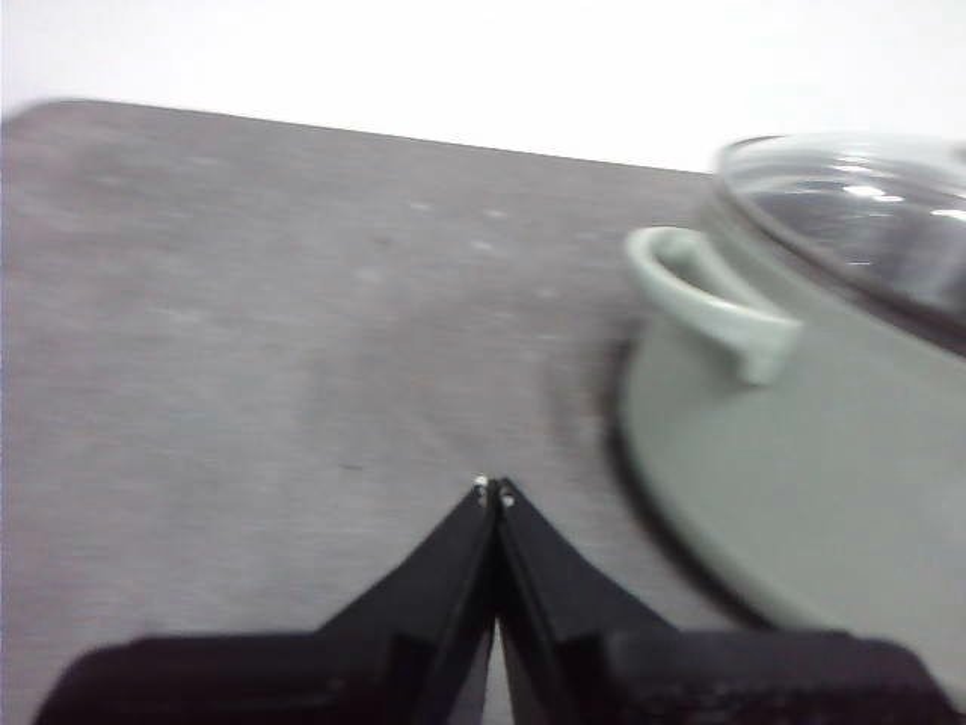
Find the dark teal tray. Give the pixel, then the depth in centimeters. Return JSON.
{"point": null, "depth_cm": null}
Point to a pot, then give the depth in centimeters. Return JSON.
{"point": [814, 423], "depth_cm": 21.4}
